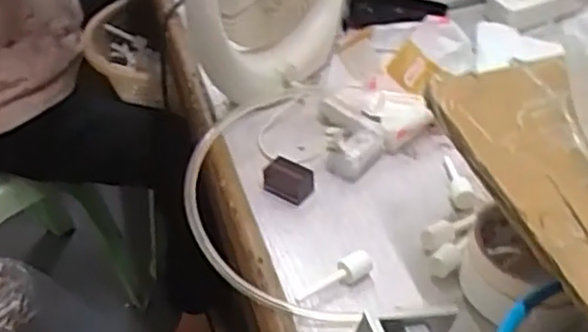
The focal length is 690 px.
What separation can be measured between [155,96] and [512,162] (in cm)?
78.0

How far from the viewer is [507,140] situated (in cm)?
41.8

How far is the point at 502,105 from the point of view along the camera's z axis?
44.6cm

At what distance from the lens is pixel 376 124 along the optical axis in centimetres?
61.4

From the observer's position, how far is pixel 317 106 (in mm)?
666

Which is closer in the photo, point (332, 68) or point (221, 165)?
point (221, 165)

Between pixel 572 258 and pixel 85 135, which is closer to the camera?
pixel 572 258

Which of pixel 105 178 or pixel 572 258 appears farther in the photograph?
pixel 105 178

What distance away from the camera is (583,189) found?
377 millimetres

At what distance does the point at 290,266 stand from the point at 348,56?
0.245m

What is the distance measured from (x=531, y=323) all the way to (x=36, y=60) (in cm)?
76.9

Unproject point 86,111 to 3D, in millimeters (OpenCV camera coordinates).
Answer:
(-321, -85, 1082)

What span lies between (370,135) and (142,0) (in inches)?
28.76

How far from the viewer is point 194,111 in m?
0.717

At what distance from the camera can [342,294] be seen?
1.681 feet

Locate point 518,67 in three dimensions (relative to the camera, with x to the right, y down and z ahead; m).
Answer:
(0.153, -0.067, 0.469)

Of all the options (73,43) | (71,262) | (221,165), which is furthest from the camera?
(71,262)

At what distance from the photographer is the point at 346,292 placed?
0.512m

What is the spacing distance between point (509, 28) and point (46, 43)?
63.3 centimetres

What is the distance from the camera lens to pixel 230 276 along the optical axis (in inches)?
19.48

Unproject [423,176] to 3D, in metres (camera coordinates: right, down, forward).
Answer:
(0.114, 0.009, 0.609)

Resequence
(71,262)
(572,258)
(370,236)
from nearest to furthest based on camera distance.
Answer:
1. (572,258)
2. (370,236)
3. (71,262)

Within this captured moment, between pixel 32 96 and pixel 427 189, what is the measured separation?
0.628 meters
